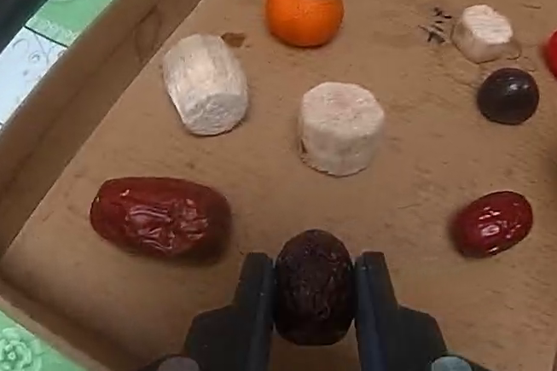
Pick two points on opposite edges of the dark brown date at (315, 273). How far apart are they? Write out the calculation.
Real size ≈ 2.8 cm
Edges: (312, 347), (317, 228)
Apparent size = √((317 − 312)² + (347 − 228)²) = 119 px
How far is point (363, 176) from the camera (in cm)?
19.3
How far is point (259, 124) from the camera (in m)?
0.20
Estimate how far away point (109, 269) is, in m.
0.16
